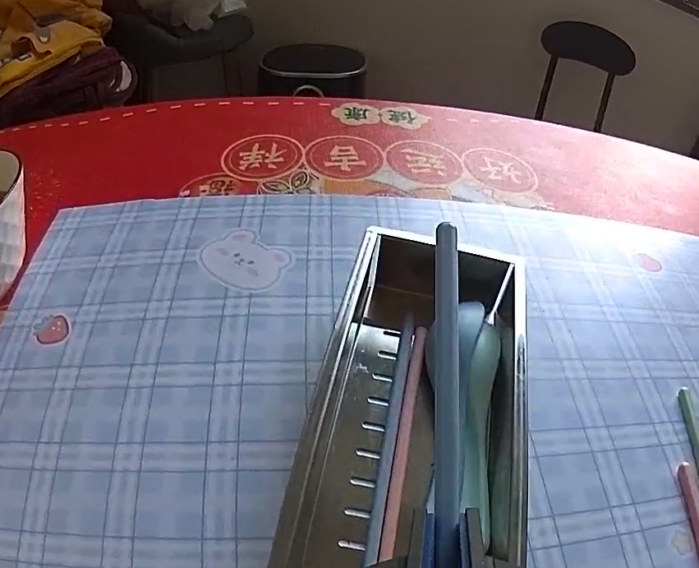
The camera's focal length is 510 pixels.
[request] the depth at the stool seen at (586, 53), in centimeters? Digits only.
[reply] 107
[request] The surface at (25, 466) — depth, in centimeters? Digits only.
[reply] 22
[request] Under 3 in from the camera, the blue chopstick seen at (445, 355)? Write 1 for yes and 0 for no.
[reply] 0
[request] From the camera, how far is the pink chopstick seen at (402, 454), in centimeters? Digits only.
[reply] 23
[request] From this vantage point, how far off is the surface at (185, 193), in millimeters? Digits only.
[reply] 397
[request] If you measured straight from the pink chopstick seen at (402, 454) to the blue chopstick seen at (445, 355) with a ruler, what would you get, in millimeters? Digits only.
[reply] 128
